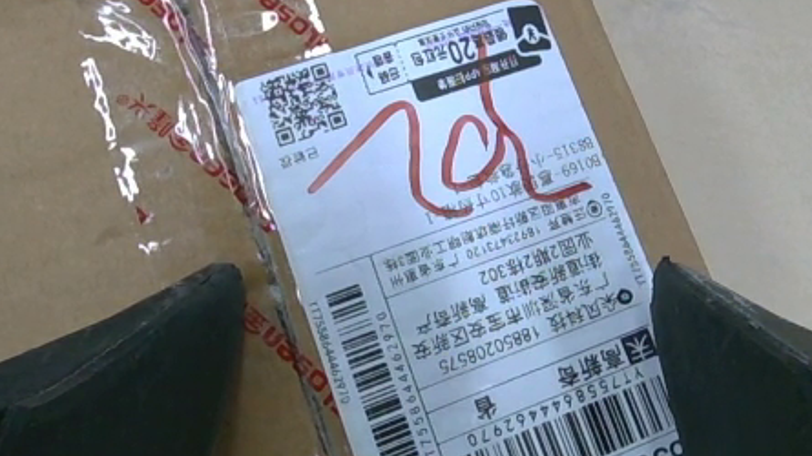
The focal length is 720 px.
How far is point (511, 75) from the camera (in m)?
0.168
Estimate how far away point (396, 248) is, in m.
0.156
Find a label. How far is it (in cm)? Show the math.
Pixel: (453, 217)
Edge pixels: (329, 372), (646, 264)
Span in the image = √((646 − 329)² + (372 − 264)²) = 335 px
Actual span ≈ 7.4 cm
Depth = focal length × actual span / span in the image = 720 × 7.4 / 335 = 15.9 cm
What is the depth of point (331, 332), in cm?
15.1
